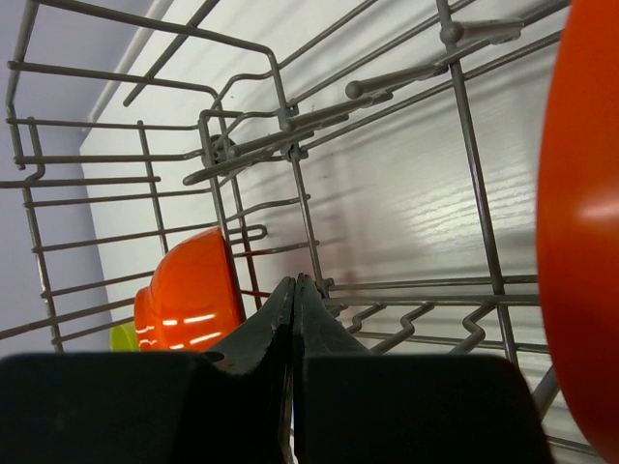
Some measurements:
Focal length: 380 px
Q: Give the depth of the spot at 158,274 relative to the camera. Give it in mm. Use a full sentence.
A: The depth of the spot at 158,274 is 221 millimetres.
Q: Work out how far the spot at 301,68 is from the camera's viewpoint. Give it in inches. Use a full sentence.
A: The camera sees the spot at 301,68 at a depth of 10.7 inches.
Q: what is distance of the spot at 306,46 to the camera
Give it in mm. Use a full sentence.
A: Seen from the camera, the spot at 306,46 lies at a depth of 226 millimetres.
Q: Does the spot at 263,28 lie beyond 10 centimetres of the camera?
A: yes
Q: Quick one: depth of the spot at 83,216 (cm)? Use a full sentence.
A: The spot at 83,216 has a depth from the camera of 75.5 centimetres.
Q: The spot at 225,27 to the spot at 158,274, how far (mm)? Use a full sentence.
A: Going straight from the spot at 225,27 to the spot at 158,274 covers 234 millimetres.
